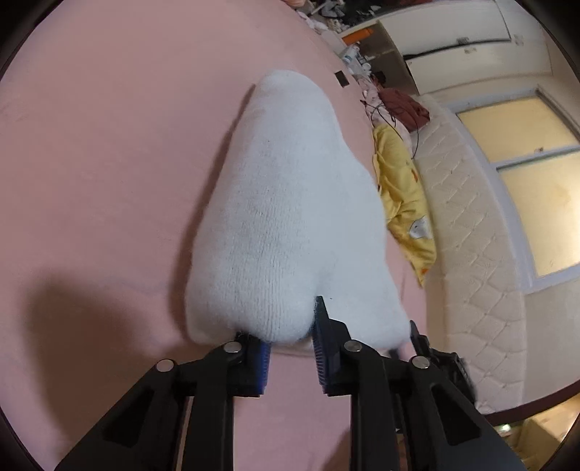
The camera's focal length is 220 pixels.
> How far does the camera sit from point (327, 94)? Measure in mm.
471
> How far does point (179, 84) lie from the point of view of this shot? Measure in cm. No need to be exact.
14
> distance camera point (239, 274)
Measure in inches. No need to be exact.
4
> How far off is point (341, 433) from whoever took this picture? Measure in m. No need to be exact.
0.21
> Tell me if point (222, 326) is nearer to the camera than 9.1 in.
yes
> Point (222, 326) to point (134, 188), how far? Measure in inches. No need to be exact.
4
